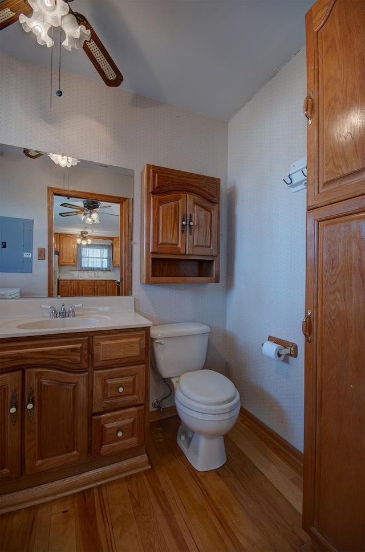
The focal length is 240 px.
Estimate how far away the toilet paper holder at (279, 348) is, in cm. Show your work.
Endpoints: (262, 344), (297, 355)
Physical span ≈ 23.8 cm
Span in pixels = √((297 − 262)² + (355 − 344)²) = 37 px
Distance = focal length × physical span / span in pixels = 240 × 23.8 / 37 = 154.4 cm
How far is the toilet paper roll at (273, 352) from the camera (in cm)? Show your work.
Endpoints: (262, 346), (285, 356)
Physical span ≈ 16.1 cm
Span in pixels = √((285 − 262)² + (356 − 346)²) = 25 px
Distance = focal length × physical span / span in pixels = 240 × 16.1 / 25 = 154.6 cm
